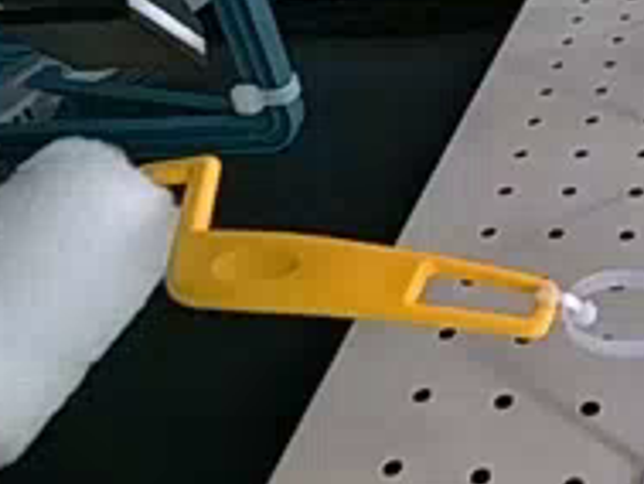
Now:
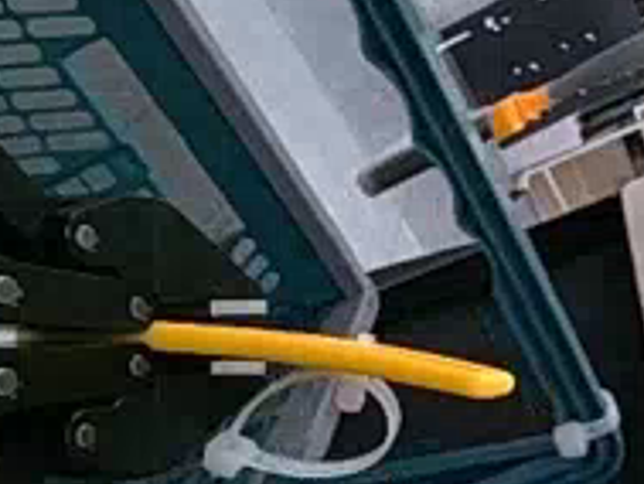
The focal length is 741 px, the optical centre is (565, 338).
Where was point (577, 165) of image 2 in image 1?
out of view
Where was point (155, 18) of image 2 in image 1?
out of view
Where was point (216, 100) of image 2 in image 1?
out of view
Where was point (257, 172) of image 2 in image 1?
out of view
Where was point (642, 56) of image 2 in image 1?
out of view
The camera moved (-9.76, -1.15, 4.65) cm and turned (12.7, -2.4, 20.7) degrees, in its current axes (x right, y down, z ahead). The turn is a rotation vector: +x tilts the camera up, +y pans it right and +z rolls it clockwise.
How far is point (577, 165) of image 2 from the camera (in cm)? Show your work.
Match in image 1: out of view, so can't triangulate
Depth ≈ 470.2 cm
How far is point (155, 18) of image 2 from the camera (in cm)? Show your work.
Match in image 1: out of view, so can't triangulate
Depth ≈ 27.4 cm
